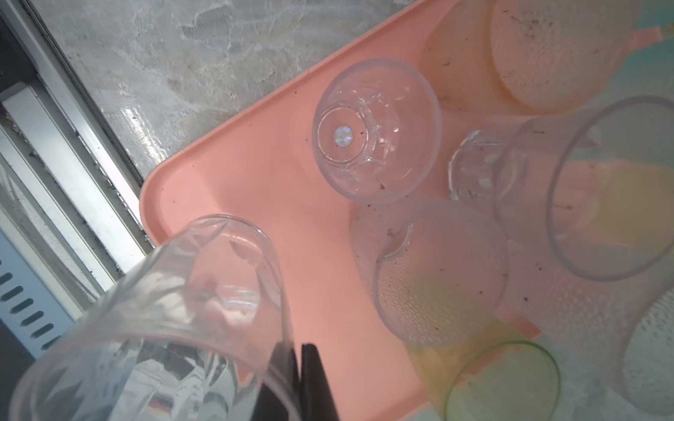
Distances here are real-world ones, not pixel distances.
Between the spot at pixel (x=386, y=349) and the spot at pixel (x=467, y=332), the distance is 4.1 in.
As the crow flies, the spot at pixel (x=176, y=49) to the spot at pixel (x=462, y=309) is 8.8 in.
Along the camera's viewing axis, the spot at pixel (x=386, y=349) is 10.1 in out.
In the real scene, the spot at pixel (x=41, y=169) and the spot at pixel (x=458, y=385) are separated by 11.5 in, point to point.
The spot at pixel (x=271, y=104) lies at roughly 7.4 in from the camera.
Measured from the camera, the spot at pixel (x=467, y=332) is 6.7 in away.
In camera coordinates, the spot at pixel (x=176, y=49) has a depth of 6.7 in.
